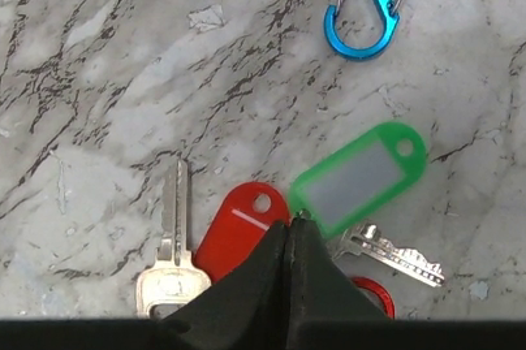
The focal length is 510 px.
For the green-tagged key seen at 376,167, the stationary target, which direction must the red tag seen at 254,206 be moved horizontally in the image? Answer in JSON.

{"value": "right"}

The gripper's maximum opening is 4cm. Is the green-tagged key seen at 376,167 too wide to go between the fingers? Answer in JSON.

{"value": false}

